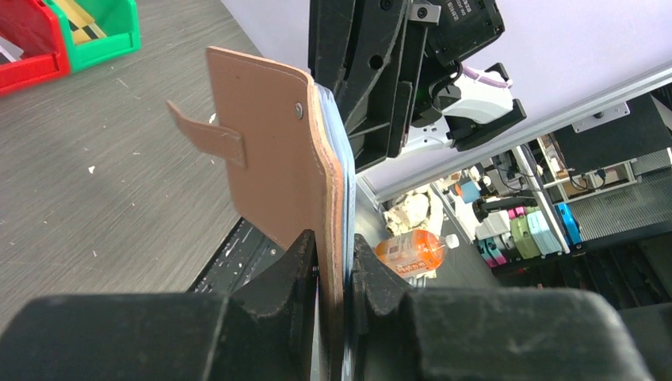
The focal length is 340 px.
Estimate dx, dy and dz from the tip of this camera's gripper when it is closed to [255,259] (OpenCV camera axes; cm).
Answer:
(-13.1, 9.4, 41.9)

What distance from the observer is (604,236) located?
189.17 inches

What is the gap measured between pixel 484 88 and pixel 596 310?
1.550 ft

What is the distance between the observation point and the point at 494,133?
543mm

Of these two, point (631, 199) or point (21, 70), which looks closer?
point (21, 70)

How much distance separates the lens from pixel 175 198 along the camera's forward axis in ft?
1.631

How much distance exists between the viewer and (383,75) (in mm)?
208

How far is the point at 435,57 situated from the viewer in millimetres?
283

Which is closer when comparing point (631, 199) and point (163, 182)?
point (163, 182)

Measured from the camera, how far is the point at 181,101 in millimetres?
573

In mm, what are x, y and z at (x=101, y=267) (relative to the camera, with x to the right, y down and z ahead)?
(-269, 86, 390)

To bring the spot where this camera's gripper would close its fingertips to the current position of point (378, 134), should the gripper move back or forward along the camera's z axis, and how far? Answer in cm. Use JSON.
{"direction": "forward", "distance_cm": 7.3}

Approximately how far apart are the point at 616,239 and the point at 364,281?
6.049 meters

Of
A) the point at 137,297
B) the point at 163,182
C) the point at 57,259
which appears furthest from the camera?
the point at 163,182

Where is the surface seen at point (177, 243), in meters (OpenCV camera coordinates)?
(-0.220, 0.070, 0.475)

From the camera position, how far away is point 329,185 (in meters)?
0.103

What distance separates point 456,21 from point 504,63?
1.848 ft

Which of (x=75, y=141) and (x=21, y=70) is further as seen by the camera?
(x=75, y=141)

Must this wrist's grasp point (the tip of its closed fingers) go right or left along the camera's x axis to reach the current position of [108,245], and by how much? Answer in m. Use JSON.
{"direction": "left", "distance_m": 0.268}

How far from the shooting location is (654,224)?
453.5 centimetres

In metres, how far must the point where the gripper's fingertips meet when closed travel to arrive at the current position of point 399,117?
0.107

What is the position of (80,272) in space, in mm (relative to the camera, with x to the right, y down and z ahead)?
(-281, 88, 372)

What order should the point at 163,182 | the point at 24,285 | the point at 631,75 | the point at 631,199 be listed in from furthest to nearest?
the point at 631,199 → the point at 631,75 → the point at 163,182 → the point at 24,285

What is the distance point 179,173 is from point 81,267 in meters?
0.187

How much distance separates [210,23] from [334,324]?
76.6 centimetres

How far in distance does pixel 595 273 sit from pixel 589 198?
117.9 centimetres

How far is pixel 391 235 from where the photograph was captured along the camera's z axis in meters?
0.995
